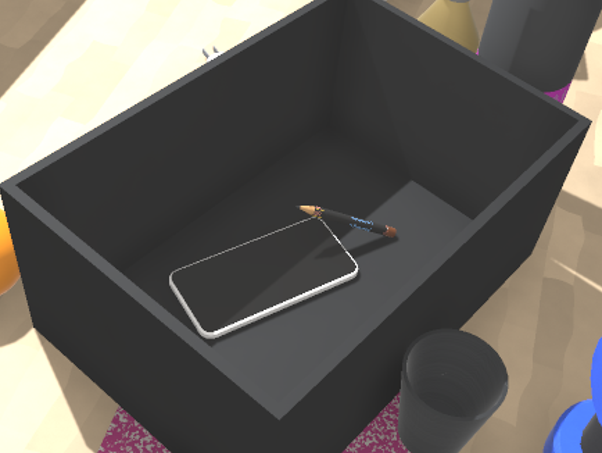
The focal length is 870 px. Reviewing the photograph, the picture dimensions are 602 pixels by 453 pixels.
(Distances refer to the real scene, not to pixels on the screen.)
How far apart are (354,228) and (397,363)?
206 mm

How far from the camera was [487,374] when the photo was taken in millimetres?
658

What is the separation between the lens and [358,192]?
86.3 cm

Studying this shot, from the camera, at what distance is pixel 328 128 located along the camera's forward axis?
36.28 inches

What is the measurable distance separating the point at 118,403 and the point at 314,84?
1.177 ft

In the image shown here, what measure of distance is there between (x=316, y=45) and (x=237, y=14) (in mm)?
263

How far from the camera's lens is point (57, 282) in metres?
0.63

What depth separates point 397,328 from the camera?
594 millimetres

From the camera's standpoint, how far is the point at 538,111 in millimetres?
729

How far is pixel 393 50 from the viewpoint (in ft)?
2.64

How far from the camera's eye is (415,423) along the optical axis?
2.100ft

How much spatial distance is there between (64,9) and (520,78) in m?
0.55

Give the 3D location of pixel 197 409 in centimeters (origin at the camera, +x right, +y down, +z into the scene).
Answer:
(-6.9, 12.2, 57.8)

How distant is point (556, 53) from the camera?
719 millimetres

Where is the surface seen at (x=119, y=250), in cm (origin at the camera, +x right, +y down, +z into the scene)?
(-15.5, 2.1, 75.0)

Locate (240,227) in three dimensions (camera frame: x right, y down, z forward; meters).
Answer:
(-0.056, 0.001, 0.819)
